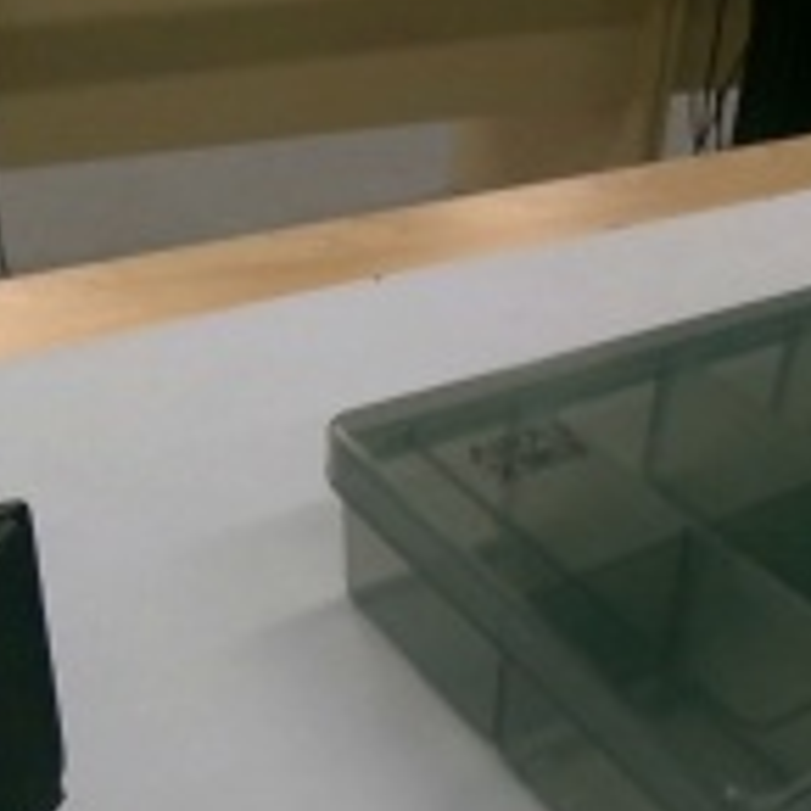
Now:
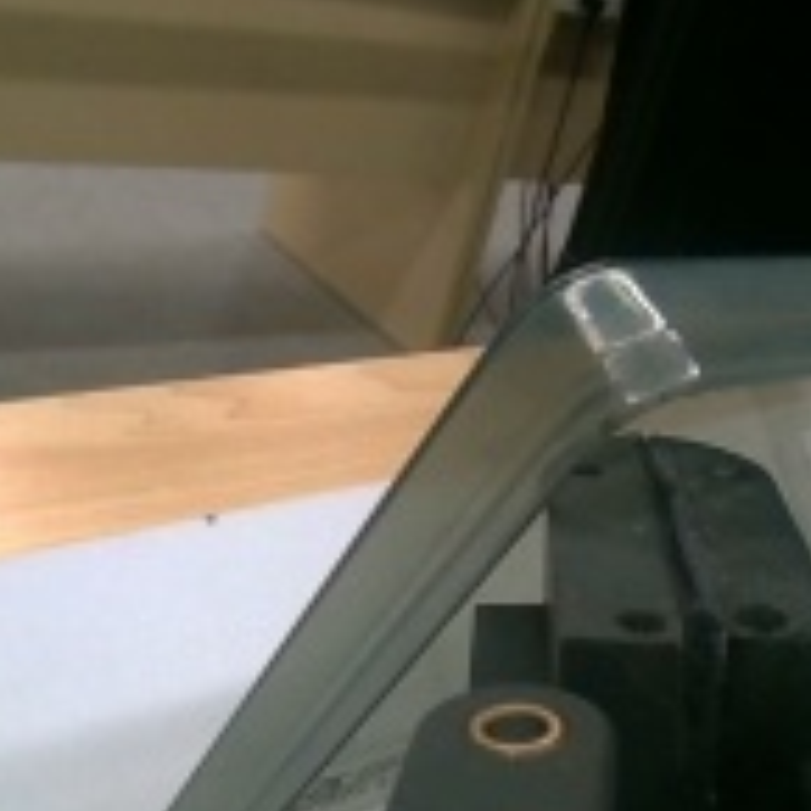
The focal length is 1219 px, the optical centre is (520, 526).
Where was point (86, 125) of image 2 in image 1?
[280, 102]
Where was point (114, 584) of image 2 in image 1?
[306, 320]
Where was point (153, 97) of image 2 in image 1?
[335, 66]
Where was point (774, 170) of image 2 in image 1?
out of view
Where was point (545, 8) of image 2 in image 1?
out of view
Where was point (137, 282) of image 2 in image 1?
hidden
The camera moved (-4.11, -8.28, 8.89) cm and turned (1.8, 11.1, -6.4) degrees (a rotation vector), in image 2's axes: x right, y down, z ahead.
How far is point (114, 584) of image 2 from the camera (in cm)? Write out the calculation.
Match in image 1: (306, 320)
Lens distortion: small
Without the rotation = (306, 320) rotated by (-1.8, -11.1, 6.4) degrees = (77, 312)
Disparity in y = 312 - 584 = -272 px
Pixels from centre = 312 - 526 = -214 px
Depth = (focal length · move down - pixels from centre · move ahead) / disparity = (1219 · (-8.28) - (-214) · 8.89) / (-272) = (-10093.32 - (-1902.46)) / (-272) = -8190.86 / (-272) = 30.1 cm
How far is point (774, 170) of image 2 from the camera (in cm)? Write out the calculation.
Match in image 1: out of view, so can't triangulate
Depth by eye ≈ 130.5 cm
